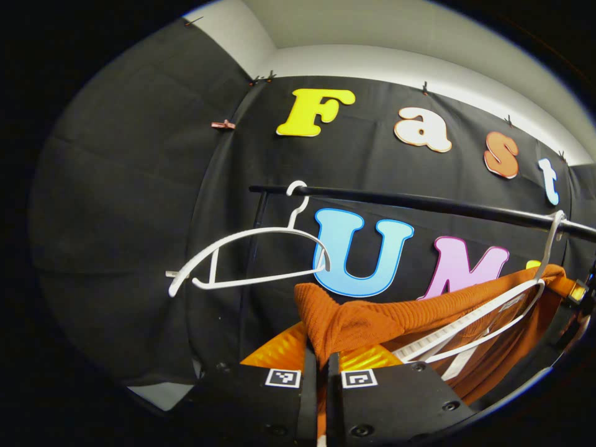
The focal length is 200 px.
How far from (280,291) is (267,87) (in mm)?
1171

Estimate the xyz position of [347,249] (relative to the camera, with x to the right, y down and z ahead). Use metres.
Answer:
(0.165, 0.101, 0.647)

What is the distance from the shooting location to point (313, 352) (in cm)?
8.4

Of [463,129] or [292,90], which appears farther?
[292,90]

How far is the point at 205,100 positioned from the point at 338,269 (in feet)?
3.386

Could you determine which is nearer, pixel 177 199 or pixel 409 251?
pixel 409 251

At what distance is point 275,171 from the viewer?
0.761m

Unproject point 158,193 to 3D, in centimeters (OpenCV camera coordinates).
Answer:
(-55.1, -13.4, 63.1)

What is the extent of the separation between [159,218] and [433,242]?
3.323ft

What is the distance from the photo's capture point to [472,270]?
478 mm

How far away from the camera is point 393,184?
0.615m

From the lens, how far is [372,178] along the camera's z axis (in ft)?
2.100

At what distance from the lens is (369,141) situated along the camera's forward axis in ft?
2.145

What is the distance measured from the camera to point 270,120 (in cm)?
80.2

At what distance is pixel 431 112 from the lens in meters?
0.579

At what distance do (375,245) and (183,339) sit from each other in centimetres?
100.8

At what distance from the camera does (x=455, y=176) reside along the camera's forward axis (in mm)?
536

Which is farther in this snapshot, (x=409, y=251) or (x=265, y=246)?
(x=265, y=246)

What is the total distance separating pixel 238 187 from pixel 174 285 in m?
0.667

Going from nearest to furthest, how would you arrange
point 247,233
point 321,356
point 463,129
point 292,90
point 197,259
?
1. point 321,356
2. point 197,259
3. point 247,233
4. point 463,129
5. point 292,90

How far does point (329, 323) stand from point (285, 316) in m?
0.692

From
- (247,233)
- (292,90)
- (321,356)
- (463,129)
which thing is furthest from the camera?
(292,90)

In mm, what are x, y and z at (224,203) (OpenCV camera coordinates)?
(-324, -97, 825)
